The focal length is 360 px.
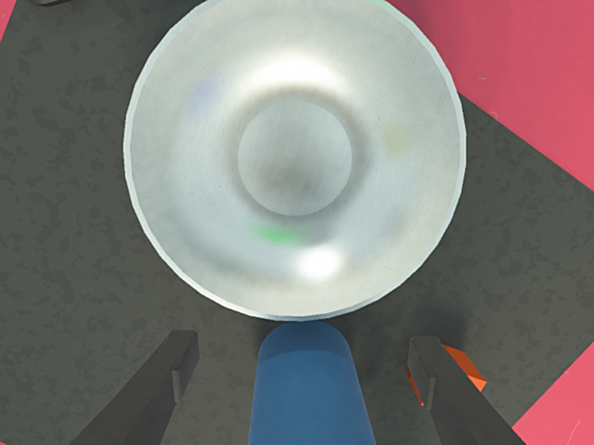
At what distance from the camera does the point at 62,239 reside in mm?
227

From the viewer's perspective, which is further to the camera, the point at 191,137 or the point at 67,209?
the point at 67,209

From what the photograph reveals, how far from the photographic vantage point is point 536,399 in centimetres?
27.2

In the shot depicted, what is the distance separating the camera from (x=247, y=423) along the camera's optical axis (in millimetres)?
270

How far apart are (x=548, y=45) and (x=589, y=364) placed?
0.22 metres

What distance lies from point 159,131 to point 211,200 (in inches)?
1.90

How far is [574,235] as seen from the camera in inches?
9.31

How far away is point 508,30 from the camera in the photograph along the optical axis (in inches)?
7.97

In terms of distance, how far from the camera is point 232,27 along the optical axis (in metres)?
0.17

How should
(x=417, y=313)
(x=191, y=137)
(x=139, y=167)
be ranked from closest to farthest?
(x=139, y=167), (x=191, y=137), (x=417, y=313)

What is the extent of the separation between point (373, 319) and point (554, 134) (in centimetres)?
16.0

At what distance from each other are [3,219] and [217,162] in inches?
5.43

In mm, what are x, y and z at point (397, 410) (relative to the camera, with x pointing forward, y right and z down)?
(271, 75, 140)

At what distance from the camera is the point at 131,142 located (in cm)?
16.9

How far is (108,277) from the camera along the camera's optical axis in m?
0.23

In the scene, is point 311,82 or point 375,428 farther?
point 375,428

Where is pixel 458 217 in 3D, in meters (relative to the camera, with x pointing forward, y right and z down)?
(0.231, 0.103, -0.003)

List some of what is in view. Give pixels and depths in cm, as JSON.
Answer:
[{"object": "mug", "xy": [307, 389], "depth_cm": 18.3}, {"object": "bowl", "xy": [294, 153], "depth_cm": 21.3}]
